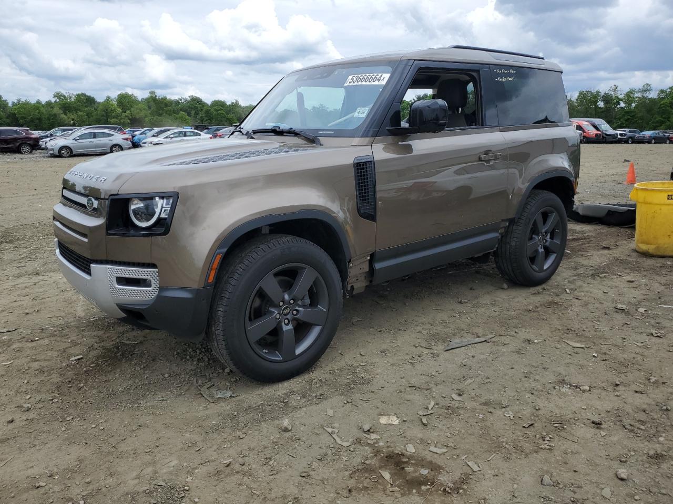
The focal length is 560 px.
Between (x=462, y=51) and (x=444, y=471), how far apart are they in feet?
11.2

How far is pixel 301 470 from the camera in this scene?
2.68 metres

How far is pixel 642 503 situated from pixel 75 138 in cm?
3021

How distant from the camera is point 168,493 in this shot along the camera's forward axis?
2.53m

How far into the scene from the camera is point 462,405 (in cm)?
325

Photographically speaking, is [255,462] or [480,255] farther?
[480,255]

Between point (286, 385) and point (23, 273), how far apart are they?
12.5 ft

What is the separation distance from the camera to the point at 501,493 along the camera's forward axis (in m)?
2.50

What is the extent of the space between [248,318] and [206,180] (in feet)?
2.85

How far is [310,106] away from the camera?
4.35 metres

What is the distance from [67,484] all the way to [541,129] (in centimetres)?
460

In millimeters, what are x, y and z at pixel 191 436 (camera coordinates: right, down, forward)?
(-776, 987, 2984)

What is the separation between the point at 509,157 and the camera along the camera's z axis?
473 cm

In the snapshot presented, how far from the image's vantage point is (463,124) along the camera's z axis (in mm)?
4598

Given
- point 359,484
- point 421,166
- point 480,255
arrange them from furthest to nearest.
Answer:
point 480,255 → point 421,166 → point 359,484

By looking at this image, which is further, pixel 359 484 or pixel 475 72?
pixel 475 72

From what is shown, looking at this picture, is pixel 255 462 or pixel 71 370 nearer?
pixel 255 462

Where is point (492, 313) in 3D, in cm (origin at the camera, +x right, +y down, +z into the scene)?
(132, 52, 470)

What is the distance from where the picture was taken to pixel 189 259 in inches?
118

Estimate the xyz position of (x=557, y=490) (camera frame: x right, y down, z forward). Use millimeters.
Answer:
(996, 1077, 2510)

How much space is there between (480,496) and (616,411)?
1.17 m

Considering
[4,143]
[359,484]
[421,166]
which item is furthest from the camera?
[4,143]

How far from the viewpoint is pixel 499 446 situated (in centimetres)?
284
